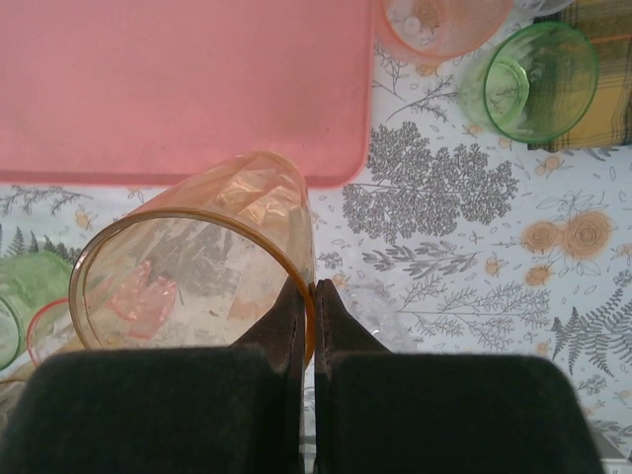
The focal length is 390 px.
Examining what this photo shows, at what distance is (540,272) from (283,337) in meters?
0.354

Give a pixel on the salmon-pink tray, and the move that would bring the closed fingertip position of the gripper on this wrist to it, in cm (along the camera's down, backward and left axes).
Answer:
(168,89), offset (-14.0, -17.1, 12.2)

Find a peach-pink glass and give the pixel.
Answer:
(438, 20)

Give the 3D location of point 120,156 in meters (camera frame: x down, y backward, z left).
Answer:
(-0.069, -0.336, 0.171)

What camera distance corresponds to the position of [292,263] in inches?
4.86

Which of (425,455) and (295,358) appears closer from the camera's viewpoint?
(425,455)

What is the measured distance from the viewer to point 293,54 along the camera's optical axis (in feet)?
1.024

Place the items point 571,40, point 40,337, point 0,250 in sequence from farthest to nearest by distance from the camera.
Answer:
point 0,250
point 40,337
point 571,40

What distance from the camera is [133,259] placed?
148 mm

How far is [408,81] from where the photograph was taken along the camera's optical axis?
32.0 centimetres

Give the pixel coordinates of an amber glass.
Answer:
(197, 252)

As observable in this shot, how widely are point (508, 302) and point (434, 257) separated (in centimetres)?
8.9

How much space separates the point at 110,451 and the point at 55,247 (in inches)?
15.98

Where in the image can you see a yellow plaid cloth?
(604, 69)

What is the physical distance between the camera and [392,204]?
34.9 centimetres

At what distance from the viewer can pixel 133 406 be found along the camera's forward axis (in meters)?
0.032

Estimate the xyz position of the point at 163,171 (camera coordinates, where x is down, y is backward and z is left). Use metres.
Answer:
(-0.056, -0.339, 0.135)

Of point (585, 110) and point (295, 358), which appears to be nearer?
point (295, 358)

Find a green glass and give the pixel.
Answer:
(538, 79)

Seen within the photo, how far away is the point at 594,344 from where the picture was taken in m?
0.387

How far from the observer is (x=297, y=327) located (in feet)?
0.311

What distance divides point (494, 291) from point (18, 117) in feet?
1.491
